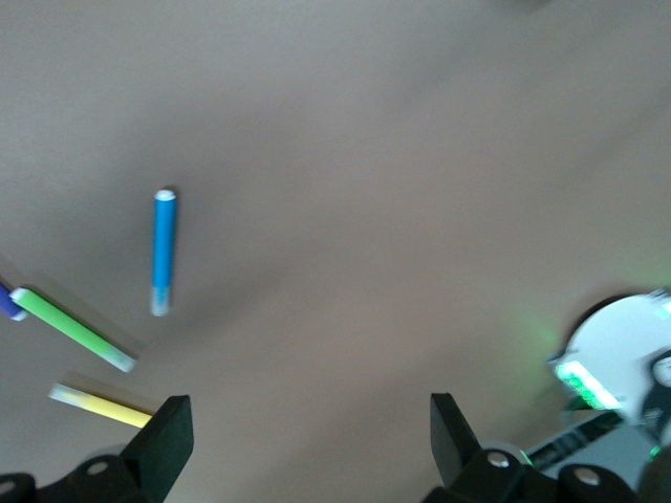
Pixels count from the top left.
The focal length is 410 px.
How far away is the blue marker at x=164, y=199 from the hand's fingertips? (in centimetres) 26.2 centimetres
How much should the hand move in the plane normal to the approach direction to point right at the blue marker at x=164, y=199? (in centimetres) 14.0 centimetres to the left, 8.4 centimetres up
